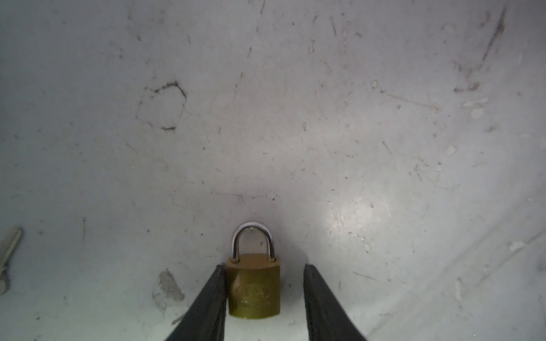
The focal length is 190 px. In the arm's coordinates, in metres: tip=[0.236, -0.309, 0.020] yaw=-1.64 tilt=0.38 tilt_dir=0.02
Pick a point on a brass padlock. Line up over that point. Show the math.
Brass padlock: at (254, 291)
Going straight down, the gripper lands at: (266, 278)
Gap right in the picture ≈ -0.006 m
Gap up in the picture ≈ 0.000 m
Picture right, in the arm's axes = (cos(yaw), sin(yaw)) = (cos(-1.64), sin(-1.64)) = (-0.069, -0.998)
Picture up, in the arm's axes = (-sin(yaw), cos(yaw)) = (0.998, -0.069)
Move = gap right × picture right + gap up × picture up = -0.006 × (-0.069, -0.998) + 0.000 × (0.998, -0.069) = (0.000, 0.006) m
Goal = tip + move = (0.236, -0.309) + (0.000, 0.006) = (0.236, -0.303) m
Distance to move = √(0.000² + 0.006²) = 0.006 m
Lined up to begin with (within 0.02 m)? 0.006 < 0.02, so yes
